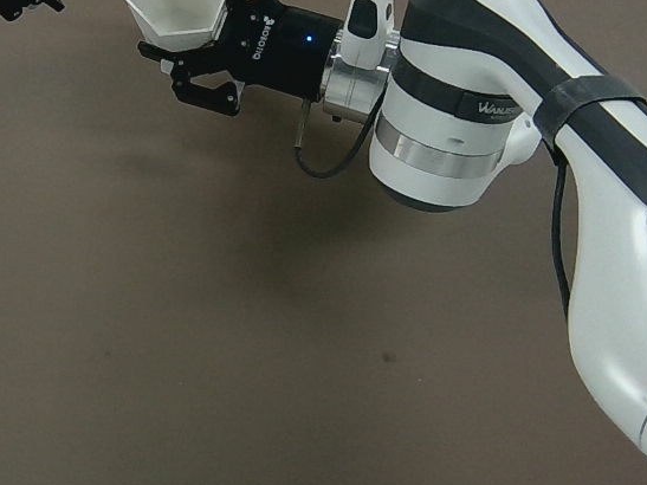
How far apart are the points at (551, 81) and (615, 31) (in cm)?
45.6
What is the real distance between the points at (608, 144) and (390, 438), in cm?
48.2
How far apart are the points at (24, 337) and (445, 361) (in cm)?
44.0
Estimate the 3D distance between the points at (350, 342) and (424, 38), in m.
0.394
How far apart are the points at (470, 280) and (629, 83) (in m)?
0.272
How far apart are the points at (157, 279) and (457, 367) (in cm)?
32.6
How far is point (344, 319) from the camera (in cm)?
84.2
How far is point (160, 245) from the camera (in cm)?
84.6
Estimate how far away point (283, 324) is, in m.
0.841
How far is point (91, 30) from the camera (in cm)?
87.1
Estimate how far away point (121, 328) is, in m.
0.839
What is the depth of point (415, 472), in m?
0.828
